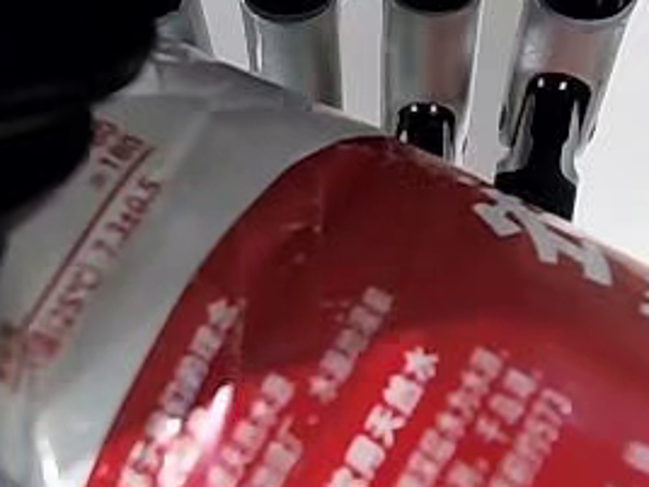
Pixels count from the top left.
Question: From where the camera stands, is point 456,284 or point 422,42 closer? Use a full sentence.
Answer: Weighing point 456,284 against point 422,42 for camera distance, the nearer is point 456,284.

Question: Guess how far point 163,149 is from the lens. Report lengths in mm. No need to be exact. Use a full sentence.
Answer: Looking through the camera, point 163,149 is about 83mm away.

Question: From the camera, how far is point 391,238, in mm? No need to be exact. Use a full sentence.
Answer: The camera sees point 391,238 at a depth of 81mm.

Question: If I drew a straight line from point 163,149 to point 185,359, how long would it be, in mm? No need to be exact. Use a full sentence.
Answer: In the real scene, point 163,149 and point 185,359 are separated by 24mm, point to point.

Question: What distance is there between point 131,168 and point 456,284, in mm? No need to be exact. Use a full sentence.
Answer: The distance from point 131,168 to point 456,284 is 38mm.

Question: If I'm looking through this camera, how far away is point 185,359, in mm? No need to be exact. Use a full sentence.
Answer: The distance from the camera to point 185,359 comes out to 73mm.

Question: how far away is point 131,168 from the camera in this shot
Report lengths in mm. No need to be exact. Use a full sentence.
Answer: The depth of point 131,168 is 82mm.

